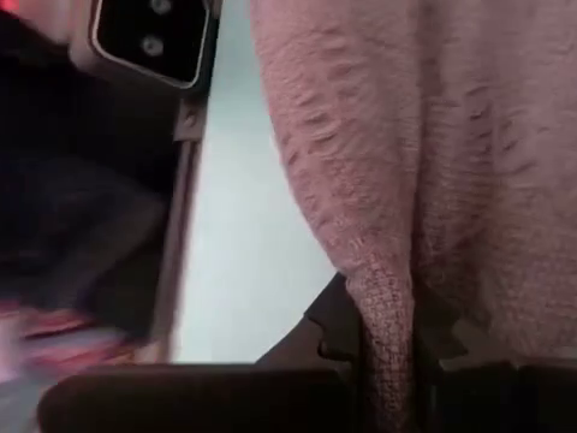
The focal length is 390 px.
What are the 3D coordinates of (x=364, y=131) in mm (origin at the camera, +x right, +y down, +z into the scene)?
(20, -22, 101)

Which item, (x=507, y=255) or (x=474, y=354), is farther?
(x=507, y=255)

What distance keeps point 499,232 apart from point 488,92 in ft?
0.137

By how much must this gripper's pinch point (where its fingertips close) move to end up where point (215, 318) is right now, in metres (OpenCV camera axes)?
(-0.053, 0.025, 0.066)

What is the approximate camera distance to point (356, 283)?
0.082 meters

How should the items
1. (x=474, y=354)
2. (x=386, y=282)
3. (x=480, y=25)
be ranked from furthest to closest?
(x=480, y=25), (x=386, y=282), (x=474, y=354)

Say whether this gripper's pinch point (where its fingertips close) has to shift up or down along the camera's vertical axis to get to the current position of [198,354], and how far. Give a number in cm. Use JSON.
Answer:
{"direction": "down", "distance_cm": 4.2}

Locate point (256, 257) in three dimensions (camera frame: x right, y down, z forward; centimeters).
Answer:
(-1.2, 1.7, 16.2)

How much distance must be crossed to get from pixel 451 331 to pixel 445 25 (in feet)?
0.321

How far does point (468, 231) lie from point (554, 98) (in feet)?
0.139

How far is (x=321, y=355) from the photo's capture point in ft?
0.197

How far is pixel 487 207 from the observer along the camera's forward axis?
0.102 metres

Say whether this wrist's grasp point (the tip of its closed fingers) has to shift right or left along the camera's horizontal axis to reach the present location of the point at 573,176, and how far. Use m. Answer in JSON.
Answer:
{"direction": "right", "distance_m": 0.050}

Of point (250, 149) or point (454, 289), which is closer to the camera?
point (454, 289)

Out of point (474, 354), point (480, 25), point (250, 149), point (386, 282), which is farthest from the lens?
point (250, 149)

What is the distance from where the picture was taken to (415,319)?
7.4 centimetres

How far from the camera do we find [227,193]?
179mm

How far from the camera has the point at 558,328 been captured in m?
0.088

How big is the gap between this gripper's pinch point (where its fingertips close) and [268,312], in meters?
0.057

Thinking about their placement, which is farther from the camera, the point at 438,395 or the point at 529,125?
the point at 529,125

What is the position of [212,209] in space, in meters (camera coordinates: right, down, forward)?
(-0.035, -0.003, 0.185)

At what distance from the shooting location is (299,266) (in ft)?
0.479

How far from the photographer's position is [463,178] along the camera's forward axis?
0.348 ft

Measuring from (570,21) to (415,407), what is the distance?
109 millimetres

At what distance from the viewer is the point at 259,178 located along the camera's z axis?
0.167 m

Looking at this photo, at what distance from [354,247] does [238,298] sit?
0.091 m

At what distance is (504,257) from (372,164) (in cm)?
4.3
